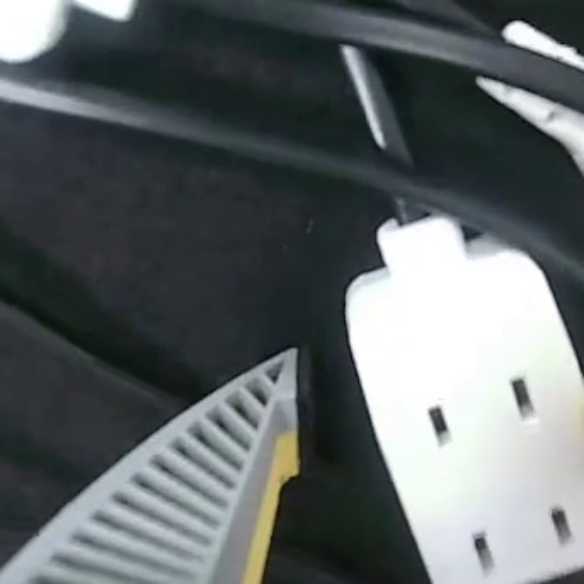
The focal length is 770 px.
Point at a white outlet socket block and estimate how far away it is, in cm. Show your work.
Pixel: (474, 387)
Opposite edges: (419, 221), (536, 583)
Size in the image = sqrt((536 - 419)**2 + (583 - 221)**2) = 380 px
Physical size ~ 5.6 cm
Distance from the camera = focal length * physical size / size in the image = 770 * 5.6 / 380 = 11.3 cm
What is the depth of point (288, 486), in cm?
12.5
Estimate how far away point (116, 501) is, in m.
0.093
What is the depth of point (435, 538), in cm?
11.1
